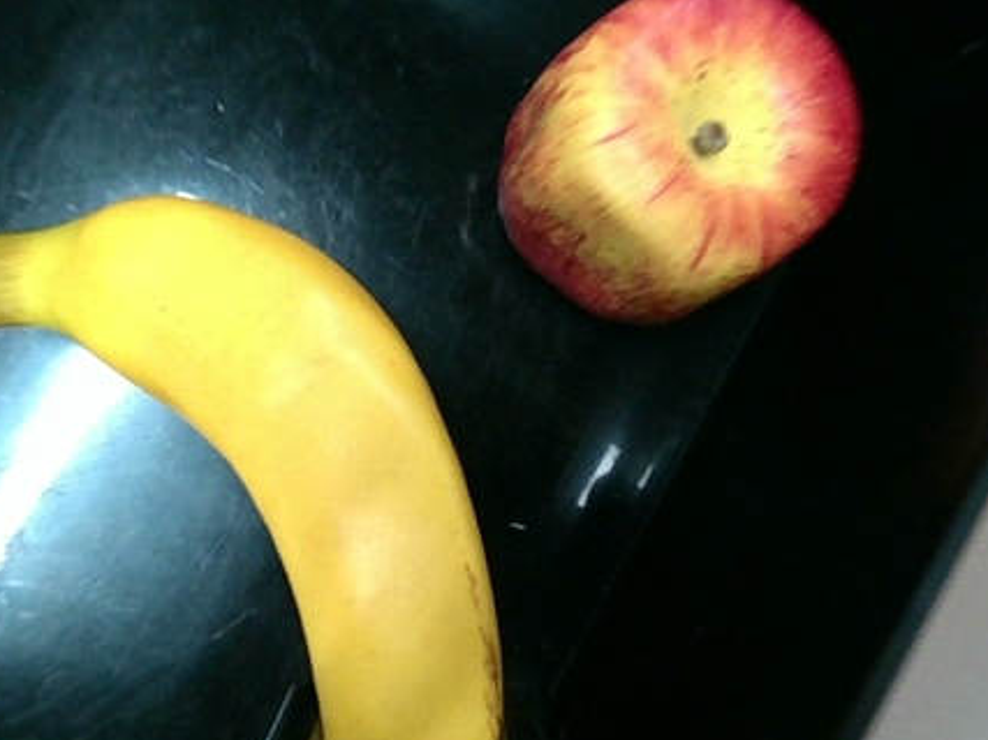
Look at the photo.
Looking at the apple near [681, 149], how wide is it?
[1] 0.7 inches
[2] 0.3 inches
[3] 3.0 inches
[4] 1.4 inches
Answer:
3
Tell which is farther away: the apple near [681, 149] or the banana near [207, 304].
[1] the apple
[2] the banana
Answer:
1
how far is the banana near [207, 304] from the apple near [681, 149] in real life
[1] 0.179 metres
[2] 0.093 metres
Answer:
2
